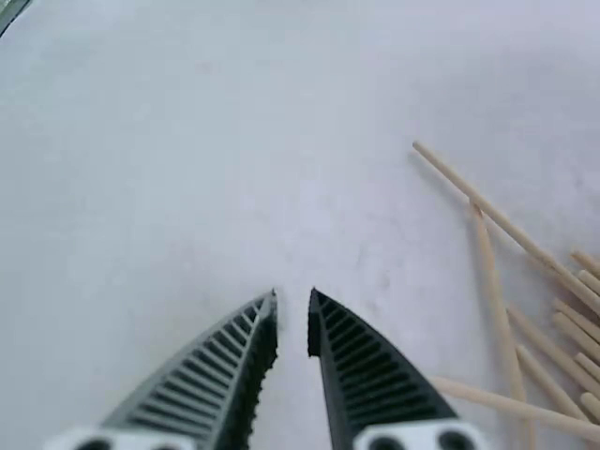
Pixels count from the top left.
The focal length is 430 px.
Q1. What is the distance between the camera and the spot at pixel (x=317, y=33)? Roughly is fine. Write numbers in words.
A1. Twenty-nine centimetres.

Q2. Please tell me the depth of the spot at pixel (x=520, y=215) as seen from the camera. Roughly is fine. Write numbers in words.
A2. Twenty centimetres.

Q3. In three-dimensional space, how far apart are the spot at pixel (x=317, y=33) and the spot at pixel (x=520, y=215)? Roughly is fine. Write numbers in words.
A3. Eighteen centimetres.

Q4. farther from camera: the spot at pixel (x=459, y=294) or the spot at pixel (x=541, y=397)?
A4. The spot at pixel (x=459, y=294).

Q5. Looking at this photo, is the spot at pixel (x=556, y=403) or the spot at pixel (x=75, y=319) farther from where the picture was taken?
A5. The spot at pixel (x=75, y=319).

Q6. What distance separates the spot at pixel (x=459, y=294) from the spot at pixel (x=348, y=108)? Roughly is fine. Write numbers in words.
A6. Thirteen centimetres.

